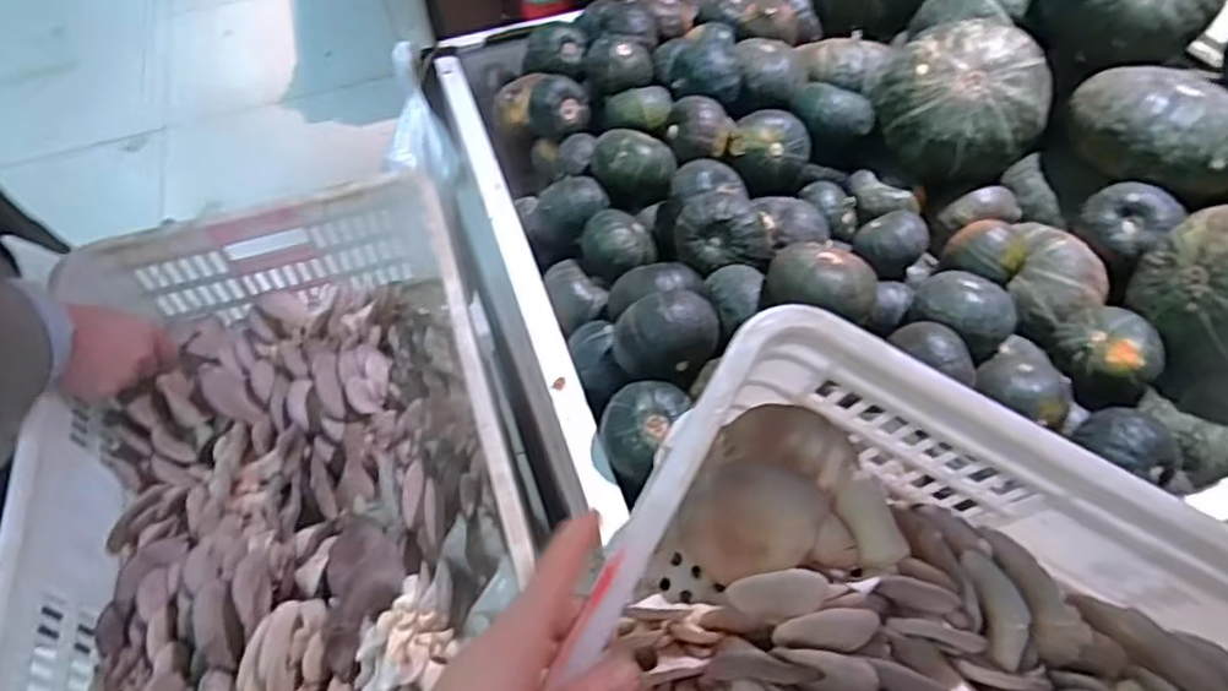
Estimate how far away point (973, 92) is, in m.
0.814
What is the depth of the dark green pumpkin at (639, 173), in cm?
86.8
